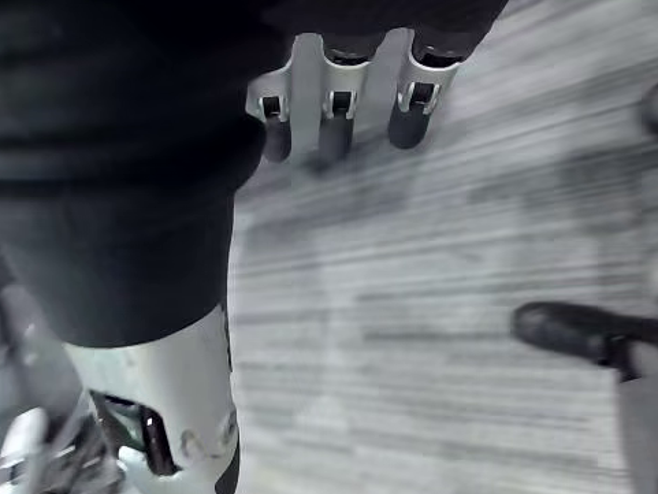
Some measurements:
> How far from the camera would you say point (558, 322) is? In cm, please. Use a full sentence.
Looking through the camera, point (558, 322) is about 59.9 cm away.
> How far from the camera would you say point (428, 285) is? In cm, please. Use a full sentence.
Looking through the camera, point (428, 285) is about 67.0 cm away.
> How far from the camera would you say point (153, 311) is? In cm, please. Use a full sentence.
Looking through the camera, point (153, 311) is about 14.2 cm away.
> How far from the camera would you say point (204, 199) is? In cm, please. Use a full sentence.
Looking through the camera, point (204, 199) is about 11.2 cm away.
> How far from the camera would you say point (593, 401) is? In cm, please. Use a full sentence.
Looking through the camera, point (593, 401) is about 61.5 cm away.
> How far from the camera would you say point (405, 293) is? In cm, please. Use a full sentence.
Looking through the camera, point (405, 293) is about 69.0 cm away.
